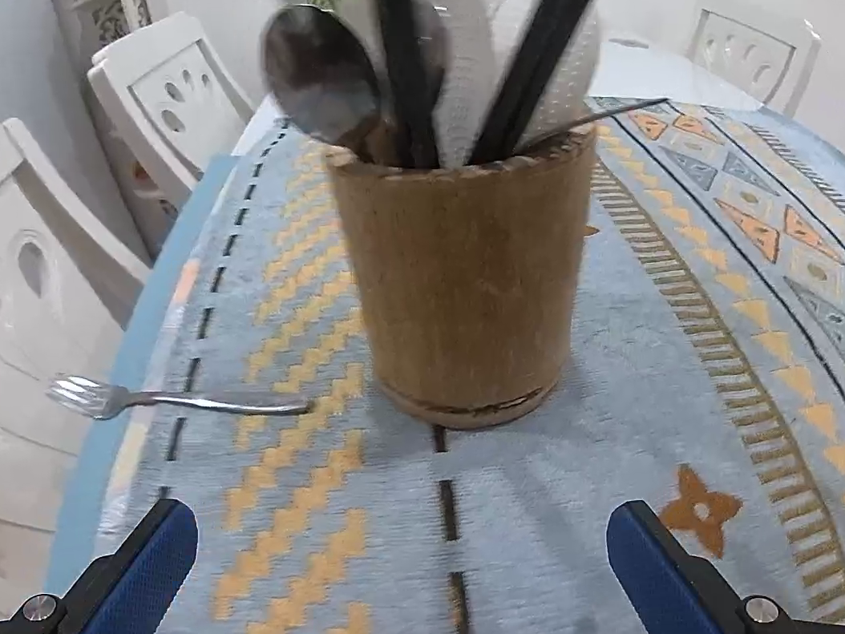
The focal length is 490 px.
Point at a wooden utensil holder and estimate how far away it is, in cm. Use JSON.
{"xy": [463, 260], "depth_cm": 14.8}
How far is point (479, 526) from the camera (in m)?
0.181
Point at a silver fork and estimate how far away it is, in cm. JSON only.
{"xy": [103, 401], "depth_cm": 24.5}
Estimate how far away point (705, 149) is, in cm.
39.2
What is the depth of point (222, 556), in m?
0.180
